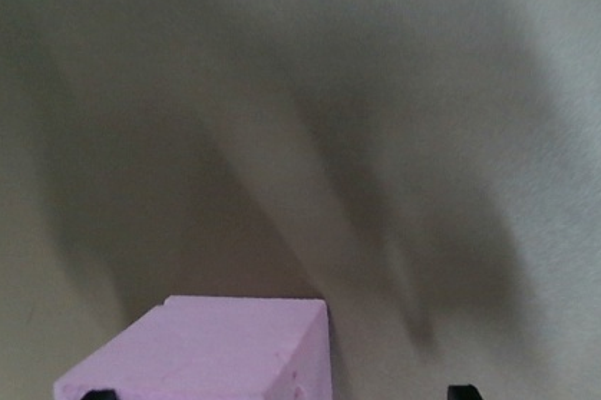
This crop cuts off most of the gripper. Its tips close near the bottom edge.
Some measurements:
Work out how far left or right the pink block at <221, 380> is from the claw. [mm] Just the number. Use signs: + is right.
-14
